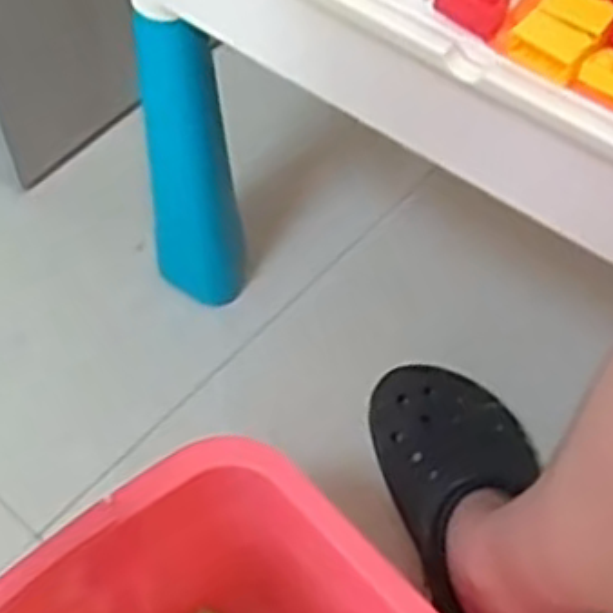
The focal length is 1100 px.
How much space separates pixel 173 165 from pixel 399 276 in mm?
253

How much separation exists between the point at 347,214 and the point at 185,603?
358mm

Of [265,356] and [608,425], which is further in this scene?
[265,356]

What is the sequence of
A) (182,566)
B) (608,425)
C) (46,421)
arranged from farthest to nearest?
(46,421) → (182,566) → (608,425)

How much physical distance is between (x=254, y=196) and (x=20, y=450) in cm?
28.7

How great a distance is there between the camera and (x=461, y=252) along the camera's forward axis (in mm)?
943

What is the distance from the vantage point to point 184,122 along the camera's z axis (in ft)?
2.44

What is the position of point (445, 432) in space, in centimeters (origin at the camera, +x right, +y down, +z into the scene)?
(10.3, 9.4, 82.0)

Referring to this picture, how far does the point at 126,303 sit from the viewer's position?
0.95 meters

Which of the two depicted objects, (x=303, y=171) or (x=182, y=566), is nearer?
(x=182, y=566)

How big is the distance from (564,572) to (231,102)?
52.0 centimetres

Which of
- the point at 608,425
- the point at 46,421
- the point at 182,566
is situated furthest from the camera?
the point at 46,421

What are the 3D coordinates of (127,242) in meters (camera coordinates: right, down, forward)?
(-0.158, -0.057, 0.976)

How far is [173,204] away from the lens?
81.7 centimetres

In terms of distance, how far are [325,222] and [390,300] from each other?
0.09 metres

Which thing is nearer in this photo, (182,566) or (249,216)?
(182,566)

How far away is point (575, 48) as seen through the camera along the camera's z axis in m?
0.48

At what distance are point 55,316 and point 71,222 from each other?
92mm

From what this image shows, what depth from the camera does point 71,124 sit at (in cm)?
93.6

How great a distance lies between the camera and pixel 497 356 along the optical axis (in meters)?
0.94

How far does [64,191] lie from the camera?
3.268 ft

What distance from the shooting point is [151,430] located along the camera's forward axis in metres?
0.89

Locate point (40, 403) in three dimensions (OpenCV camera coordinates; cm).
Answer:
(-21.8, 8.0, 90.6)
